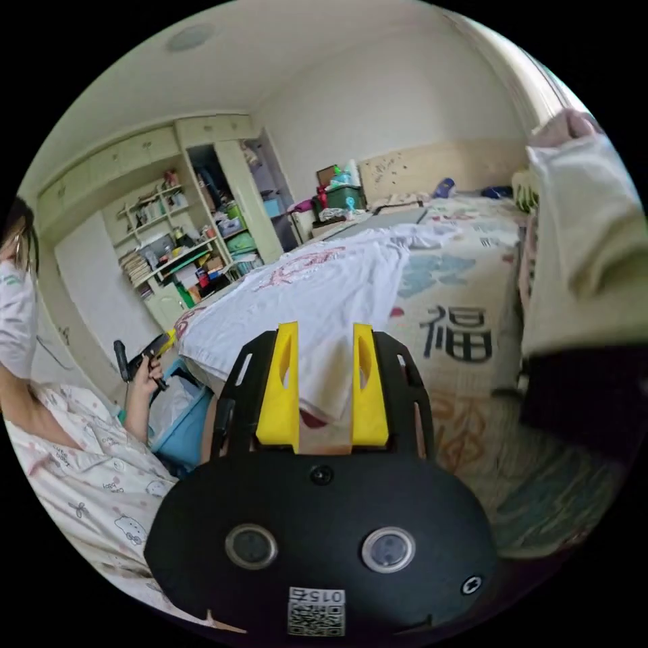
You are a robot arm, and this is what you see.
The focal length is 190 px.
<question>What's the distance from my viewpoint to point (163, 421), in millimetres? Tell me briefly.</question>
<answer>From where the picture was taken, point (163, 421) is about 776 millimetres away.</answer>
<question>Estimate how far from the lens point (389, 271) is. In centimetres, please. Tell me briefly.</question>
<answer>The camera sees point (389, 271) at a depth of 48.9 centimetres.</answer>
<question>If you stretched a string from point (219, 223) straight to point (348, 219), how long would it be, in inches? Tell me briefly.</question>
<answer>The distance from point (219, 223) to point (348, 219) is 95.2 inches.</answer>
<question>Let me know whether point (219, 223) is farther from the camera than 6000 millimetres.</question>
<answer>no</answer>
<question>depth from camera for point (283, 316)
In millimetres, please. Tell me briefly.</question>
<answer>The camera sees point (283, 316) at a depth of 460 millimetres.</answer>
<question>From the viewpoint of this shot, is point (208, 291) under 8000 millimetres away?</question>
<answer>yes</answer>
